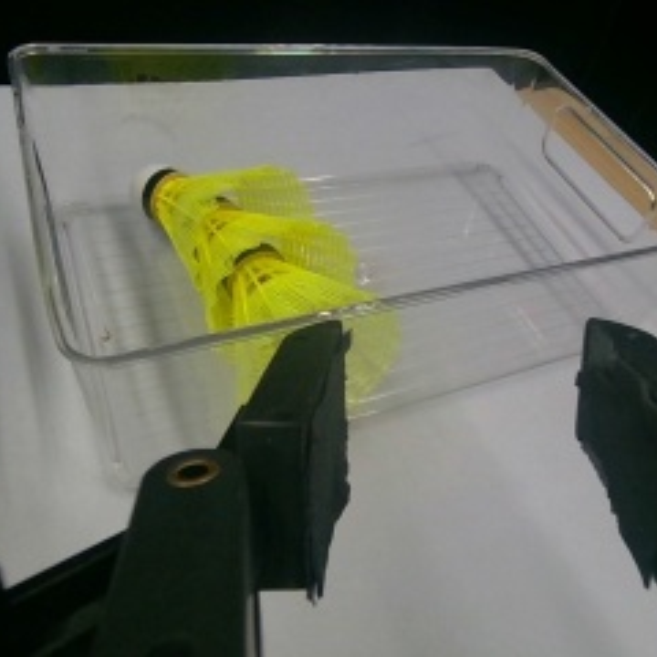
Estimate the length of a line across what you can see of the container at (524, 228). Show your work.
Actual span ~ 17.3 cm
Edges: (317, 43), (419, 399)
Apparent span = sqrt((419 - 317)**2 + (399 - 43)**2) = 370 px
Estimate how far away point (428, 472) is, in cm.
23.8
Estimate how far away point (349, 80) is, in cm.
30.0
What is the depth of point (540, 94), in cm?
34.1
